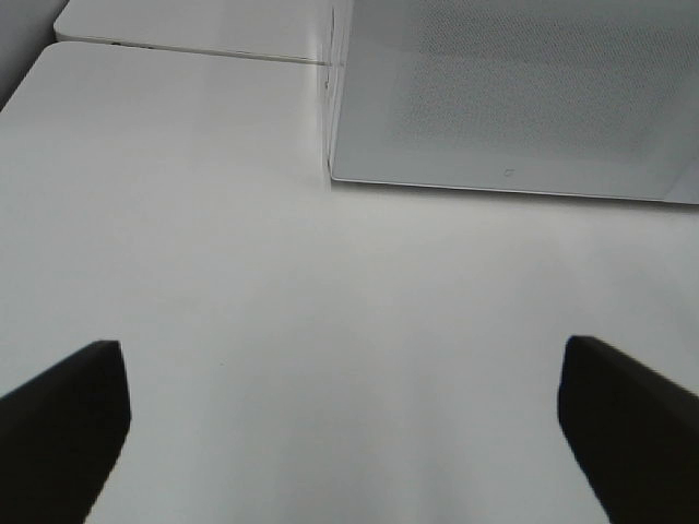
sideways offset of the microwave at pixel (x=513, y=97) from fingertips (m; use signs: + is right) ... +0.14
lens-to-microwave at pixel (x=513, y=97) distance (m) ... 0.45
